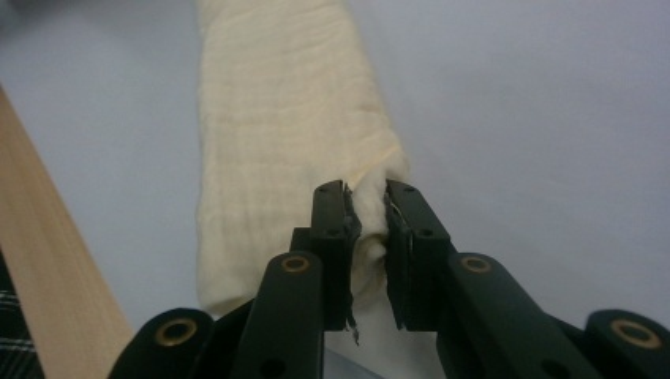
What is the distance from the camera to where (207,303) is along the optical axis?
10.9 centimetres

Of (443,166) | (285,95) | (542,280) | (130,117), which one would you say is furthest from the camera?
(130,117)

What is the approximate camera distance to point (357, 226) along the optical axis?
91 millimetres

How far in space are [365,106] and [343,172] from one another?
0.117 feet

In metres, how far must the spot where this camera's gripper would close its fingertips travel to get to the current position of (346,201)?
0.015

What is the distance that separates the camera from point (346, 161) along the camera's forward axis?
122mm

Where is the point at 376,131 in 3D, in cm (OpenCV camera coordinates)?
(1.6, -2.1, 12.9)

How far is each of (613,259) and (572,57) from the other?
0.085 m

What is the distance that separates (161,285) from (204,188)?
0.146 ft

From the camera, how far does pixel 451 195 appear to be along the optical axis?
0.131 metres

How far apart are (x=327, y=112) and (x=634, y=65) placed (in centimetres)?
12.3

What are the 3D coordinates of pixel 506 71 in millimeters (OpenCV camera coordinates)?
(74, -51, 147)

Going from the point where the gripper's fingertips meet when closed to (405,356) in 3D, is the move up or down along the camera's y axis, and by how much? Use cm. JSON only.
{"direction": "down", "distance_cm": 3.7}

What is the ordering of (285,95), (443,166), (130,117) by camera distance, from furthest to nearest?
(130,117)
(285,95)
(443,166)

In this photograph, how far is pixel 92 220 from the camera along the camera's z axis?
0.542 ft

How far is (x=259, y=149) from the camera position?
146mm

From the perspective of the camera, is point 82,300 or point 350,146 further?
point 82,300

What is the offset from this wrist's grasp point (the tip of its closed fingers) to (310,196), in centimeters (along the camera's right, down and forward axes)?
(-1.7, -0.4, 0.8)

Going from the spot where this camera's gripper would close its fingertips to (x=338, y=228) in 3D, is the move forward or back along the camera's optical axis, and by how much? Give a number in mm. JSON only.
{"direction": "back", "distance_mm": 35}

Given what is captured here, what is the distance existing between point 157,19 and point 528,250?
24.7 cm

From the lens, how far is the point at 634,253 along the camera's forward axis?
0.361ft

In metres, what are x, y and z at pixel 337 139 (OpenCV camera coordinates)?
(0.001, -0.019, 0.131)

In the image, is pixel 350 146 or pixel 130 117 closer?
pixel 350 146

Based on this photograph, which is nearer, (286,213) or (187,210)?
(286,213)

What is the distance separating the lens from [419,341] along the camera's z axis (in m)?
0.090

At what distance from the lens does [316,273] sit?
0.067m

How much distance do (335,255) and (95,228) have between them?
145 mm
